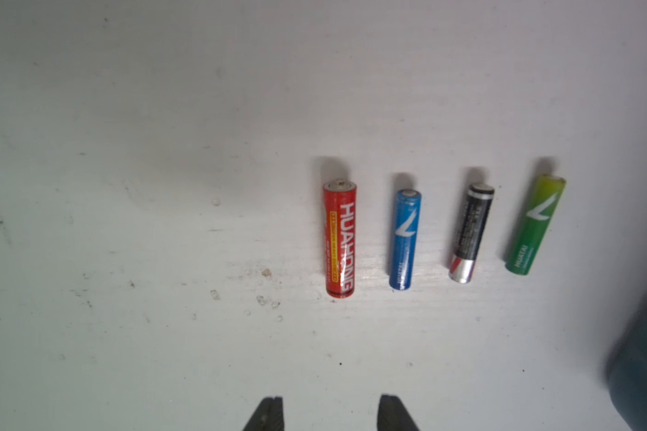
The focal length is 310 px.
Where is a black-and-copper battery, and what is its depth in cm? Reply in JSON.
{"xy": [480, 193], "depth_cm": 12.4}
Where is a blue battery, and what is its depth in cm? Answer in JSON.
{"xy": [407, 198], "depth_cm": 12.3}
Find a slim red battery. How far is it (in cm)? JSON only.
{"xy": [339, 190], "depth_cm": 11.8}
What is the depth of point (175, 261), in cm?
13.7
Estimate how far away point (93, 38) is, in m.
0.101
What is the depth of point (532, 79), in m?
0.115
